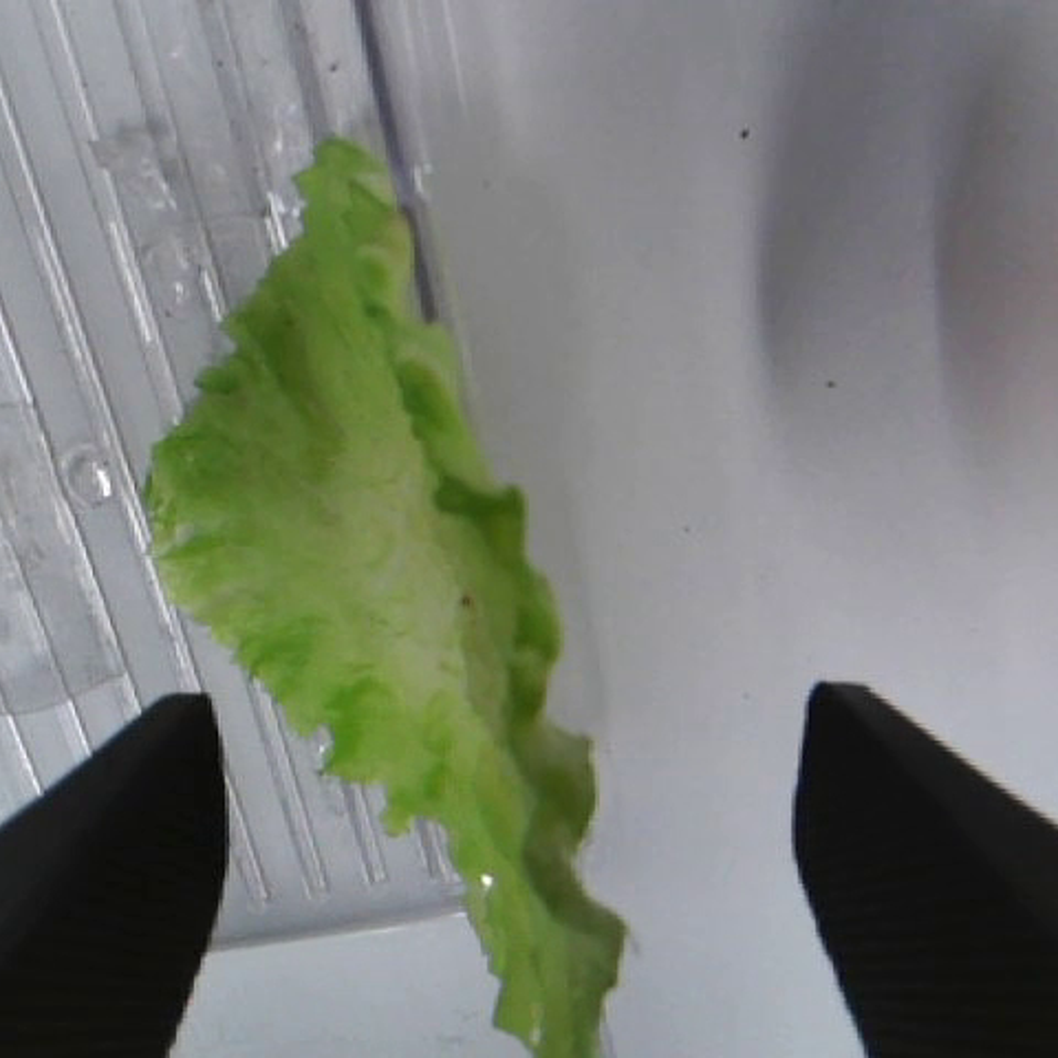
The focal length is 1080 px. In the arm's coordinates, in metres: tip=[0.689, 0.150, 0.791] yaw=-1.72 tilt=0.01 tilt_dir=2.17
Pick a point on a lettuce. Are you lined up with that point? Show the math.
Lettuce: pixel (338, 527)
Going straight down, the gripper lands at: (503, 548)
Offset right in the picture: about -0.025 m
Offset up in the picture: about 0.007 m
Picture right, in the arm's axes = (cos(yaw), sin(yaw)) = (cos(-1.72), sin(-1.72)) = (-0.149, -0.989)
Picture up, in the arm's axes = (-sin(yaw), cos(yaw)) = (0.989, -0.149)
Move = offset right * picture right + offset up * picture up = -0.025 * (-0.149, -0.989) + 0.007 * (0.989, -0.149) = (0.011, 0.024) m
New position = tip + move = (0.689, 0.150) + (0.011, 0.024) = (0.700, 0.174) m
Distance to move = sqrt(0.011^2 + 0.024^2) = 0.026 m
Lined up (within 0.02 m)? 0.026 >= 0.02, so no
